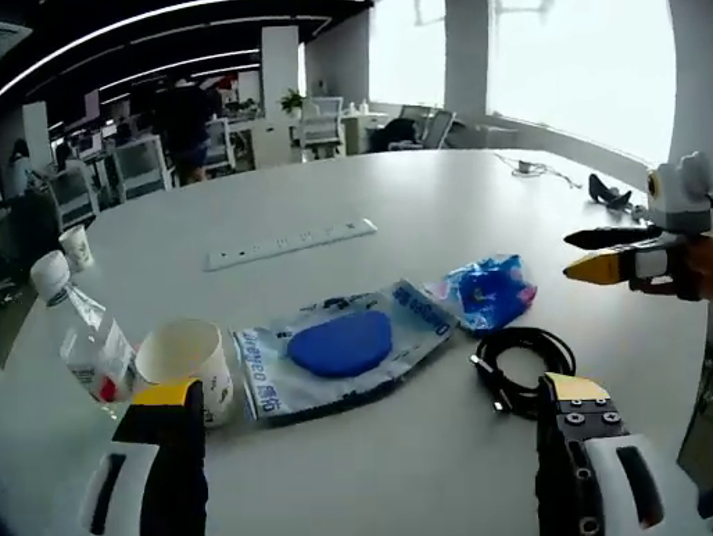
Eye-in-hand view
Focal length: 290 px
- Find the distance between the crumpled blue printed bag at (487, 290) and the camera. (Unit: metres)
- 0.338 m
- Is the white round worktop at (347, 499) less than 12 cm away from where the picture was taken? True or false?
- false
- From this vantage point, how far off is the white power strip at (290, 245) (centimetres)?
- 47.9 cm
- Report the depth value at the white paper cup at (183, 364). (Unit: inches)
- 8.3 in
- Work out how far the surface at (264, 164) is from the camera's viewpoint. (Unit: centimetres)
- 288.5 cm
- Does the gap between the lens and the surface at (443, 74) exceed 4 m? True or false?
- false
